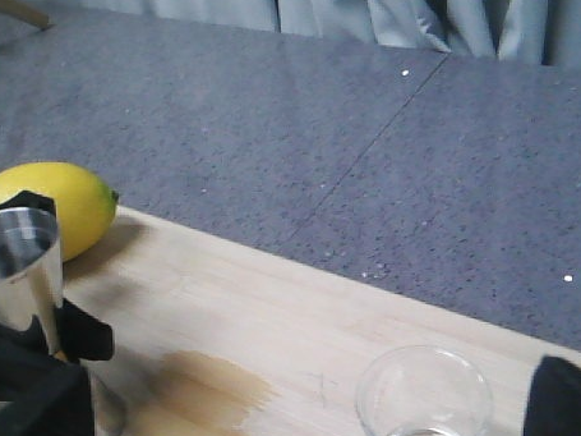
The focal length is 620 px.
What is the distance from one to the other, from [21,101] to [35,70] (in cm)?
7.3

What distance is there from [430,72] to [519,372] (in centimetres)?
35.7

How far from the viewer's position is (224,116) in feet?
1.900

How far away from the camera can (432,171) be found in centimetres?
46.6

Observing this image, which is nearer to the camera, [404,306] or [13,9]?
[404,306]

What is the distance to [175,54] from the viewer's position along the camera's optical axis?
0.703 m

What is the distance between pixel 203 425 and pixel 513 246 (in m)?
0.221

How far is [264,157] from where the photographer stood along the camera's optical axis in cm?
51.6

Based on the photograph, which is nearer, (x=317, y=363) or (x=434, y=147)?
(x=317, y=363)

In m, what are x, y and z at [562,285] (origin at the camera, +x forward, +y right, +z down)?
(0.362, 0.160, 0.040)

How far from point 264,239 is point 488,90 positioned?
255 mm

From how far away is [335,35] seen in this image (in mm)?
667

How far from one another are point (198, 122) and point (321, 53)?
0.160m

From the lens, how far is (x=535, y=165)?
45.4cm

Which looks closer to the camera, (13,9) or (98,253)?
(98,253)

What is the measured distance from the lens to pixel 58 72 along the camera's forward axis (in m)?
0.712

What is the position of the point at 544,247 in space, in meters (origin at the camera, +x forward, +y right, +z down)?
(0.388, 0.160, 0.018)

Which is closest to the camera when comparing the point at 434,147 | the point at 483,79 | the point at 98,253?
the point at 98,253

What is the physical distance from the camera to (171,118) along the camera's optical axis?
1.942ft

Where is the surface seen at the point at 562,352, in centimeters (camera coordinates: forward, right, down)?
(30.4, 13.5, 6.6)

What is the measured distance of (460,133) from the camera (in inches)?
19.75

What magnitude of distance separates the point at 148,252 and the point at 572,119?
34.1 cm

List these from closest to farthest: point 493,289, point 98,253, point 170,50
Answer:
point 493,289 → point 98,253 → point 170,50
